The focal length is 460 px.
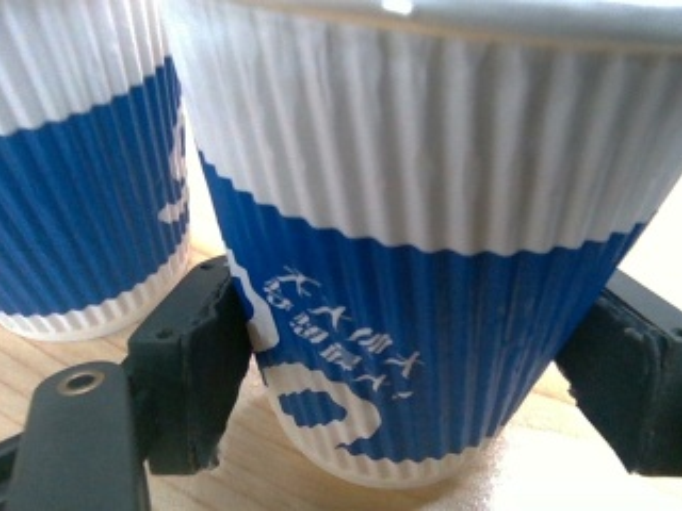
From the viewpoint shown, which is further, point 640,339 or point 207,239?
point 207,239

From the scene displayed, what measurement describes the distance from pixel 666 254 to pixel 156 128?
174mm

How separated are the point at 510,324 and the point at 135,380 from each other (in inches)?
2.00

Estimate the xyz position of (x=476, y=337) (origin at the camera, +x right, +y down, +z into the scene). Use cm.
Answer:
(1.8, 1.1, 6.0)

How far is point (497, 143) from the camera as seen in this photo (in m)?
0.042

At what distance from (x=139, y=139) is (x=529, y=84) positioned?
0.087 metres

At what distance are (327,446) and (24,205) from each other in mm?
73

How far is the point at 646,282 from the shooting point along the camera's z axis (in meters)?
0.155

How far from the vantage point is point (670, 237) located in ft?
0.559

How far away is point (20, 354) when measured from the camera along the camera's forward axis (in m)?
0.121

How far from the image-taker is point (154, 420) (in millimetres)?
65

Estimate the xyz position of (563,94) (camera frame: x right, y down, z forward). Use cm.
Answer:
(1.9, -1.4, 3.9)

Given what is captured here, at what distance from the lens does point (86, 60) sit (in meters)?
0.071

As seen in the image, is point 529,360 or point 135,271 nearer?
point 529,360

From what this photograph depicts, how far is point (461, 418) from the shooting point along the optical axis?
7.3 centimetres

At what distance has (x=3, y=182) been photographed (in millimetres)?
87

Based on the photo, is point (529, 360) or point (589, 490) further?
point (589, 490)
